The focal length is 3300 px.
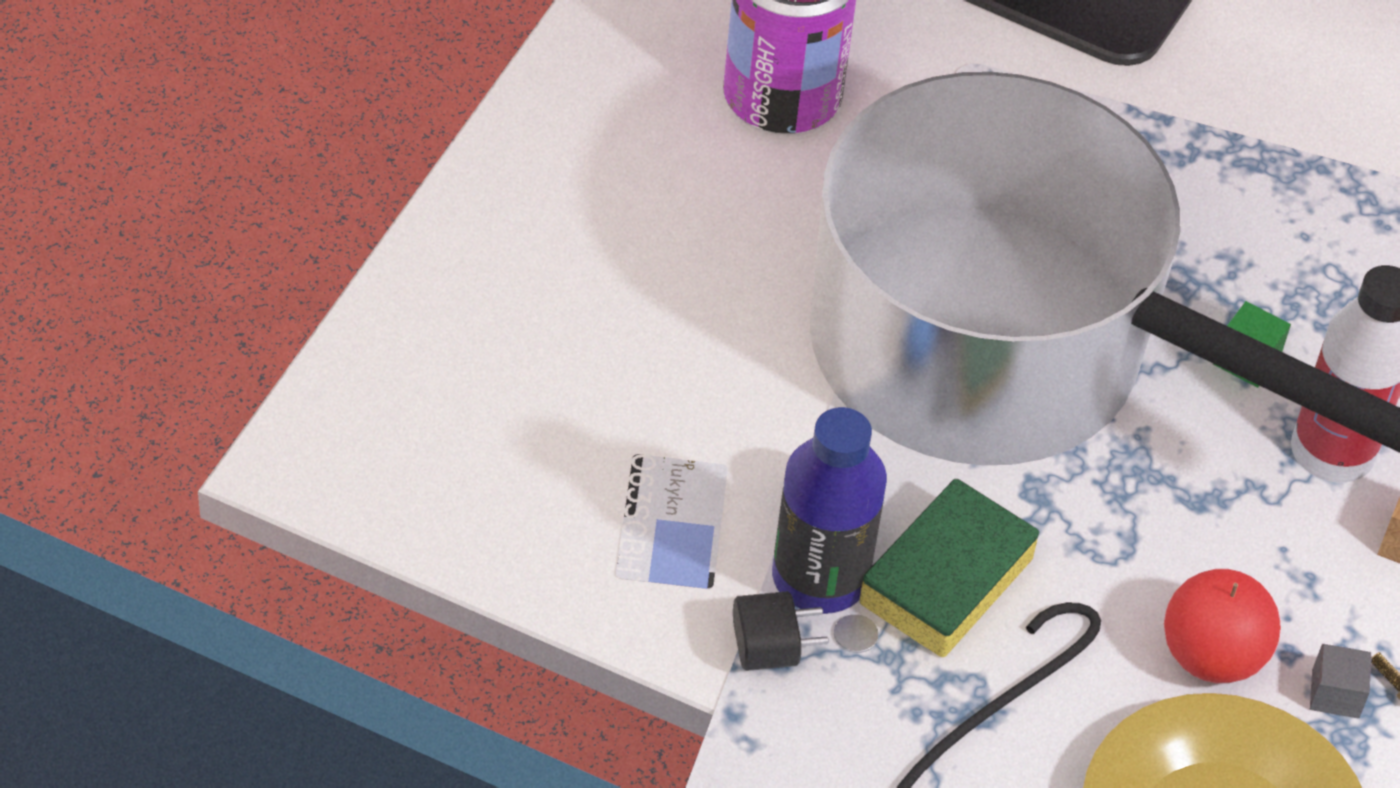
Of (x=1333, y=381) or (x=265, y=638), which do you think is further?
(x=1333, y=381)

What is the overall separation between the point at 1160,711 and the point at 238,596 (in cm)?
105.8

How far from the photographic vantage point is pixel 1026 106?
1.910 meters

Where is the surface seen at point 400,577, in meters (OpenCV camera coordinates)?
(-0.163, 0.100, 1.796)

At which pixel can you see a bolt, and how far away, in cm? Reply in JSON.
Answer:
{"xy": [1387, 670], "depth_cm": 178.4}

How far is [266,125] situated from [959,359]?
4.160ft

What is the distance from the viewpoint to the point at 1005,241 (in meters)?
1.965

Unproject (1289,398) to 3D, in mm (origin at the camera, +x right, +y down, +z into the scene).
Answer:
(313, 2, 1755)

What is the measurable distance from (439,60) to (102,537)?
59.4 cm

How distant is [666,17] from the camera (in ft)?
6.793

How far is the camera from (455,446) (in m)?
1.852

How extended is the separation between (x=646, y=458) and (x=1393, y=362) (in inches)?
16.32

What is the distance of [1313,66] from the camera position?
207.9 cm

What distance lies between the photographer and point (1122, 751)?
173.3 cm

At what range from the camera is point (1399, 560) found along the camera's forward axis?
1838 millimetres

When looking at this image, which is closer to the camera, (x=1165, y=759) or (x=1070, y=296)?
(x=1165, y=759)

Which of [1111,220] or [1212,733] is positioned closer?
[1212,733]

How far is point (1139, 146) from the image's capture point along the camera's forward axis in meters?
1.874
